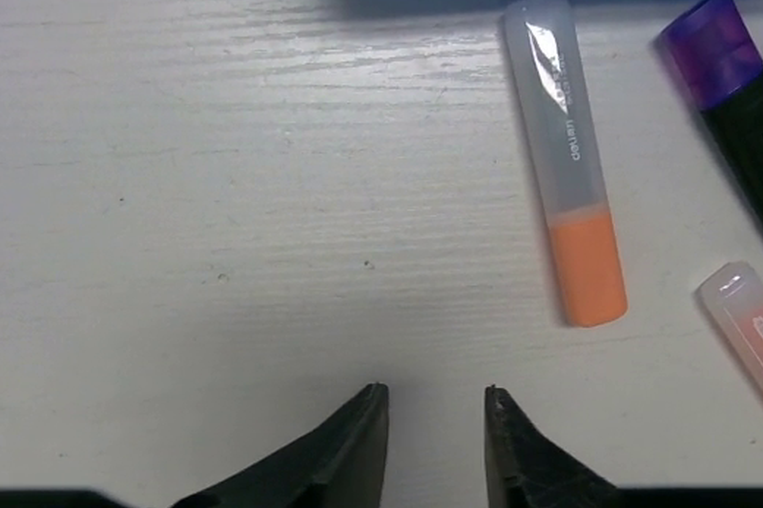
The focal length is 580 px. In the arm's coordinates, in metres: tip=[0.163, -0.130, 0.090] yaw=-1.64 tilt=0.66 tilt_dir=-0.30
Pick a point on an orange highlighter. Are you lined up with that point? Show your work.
Orange highlighter: pixel (539, 22)
Spot straight below the gripper: (406, 327)
Gap right in the image ≈ 0.046 m
Gap up in the image ≈ 0.108 m
Image right, in the arm's axes = (cos(yaw), sin(yaw)) = (cos(-1.64), sin(-1.64)) = (-0.069, -0.998)
Image up, in the arm's axes = (-sin(yaw), cos(yaw)) = (0.998, -0.069)
Move = gap right * image right + gap up * image up = 0.046 * (-0.069, -0.998) + 0.108 * (0.998, -0.069) = (0.105, -0.053) m
Target = tip + move = (0.163, -0.130) + (0.105, -0.053) = (0.268, -0.183) m
Distance to move = sqrt(0.105^2 + (-0.053)^2) = 0.118 m
Lined up (within 0.02 m)? 0.118 >= 0.02, so no
